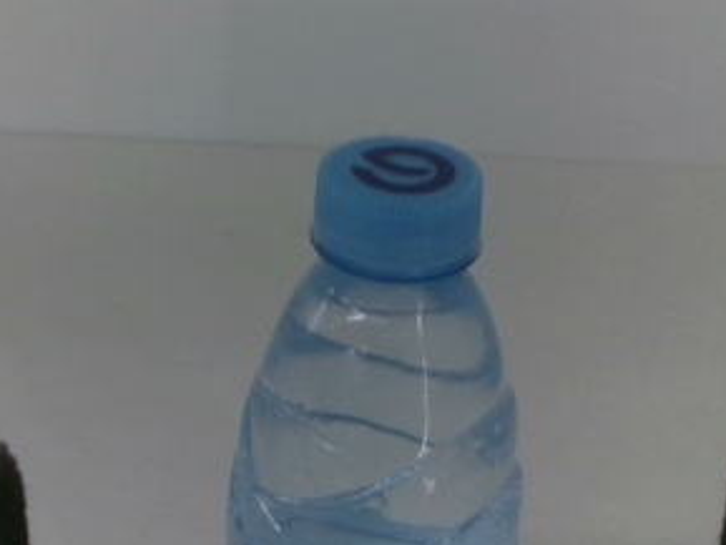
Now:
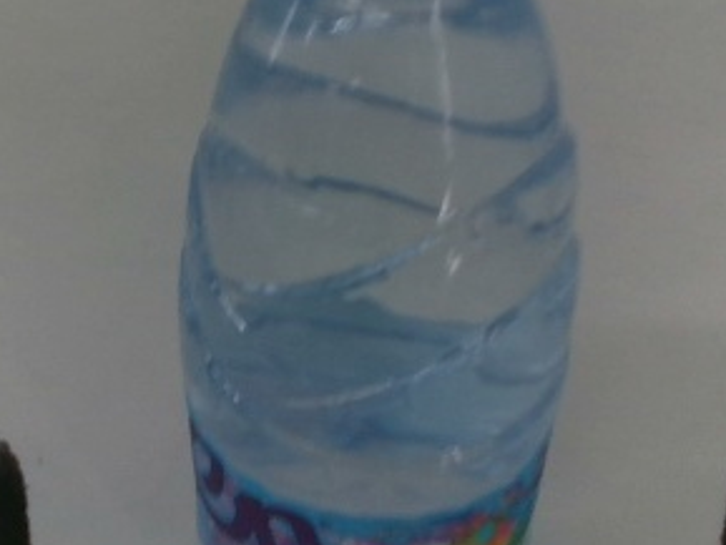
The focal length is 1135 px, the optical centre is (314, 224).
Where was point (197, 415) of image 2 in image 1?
out of view
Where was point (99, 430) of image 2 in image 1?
out of view
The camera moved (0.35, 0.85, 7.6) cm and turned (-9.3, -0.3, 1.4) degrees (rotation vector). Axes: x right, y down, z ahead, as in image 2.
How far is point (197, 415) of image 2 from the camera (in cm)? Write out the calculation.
Match in image 1: out of view, so can't triangulate
Depth by eye ~ 18.7 cm
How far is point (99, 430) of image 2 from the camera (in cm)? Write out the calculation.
Match in image 1: out of view, so can't triangulate
Depth by eye ~ 26.7 cm
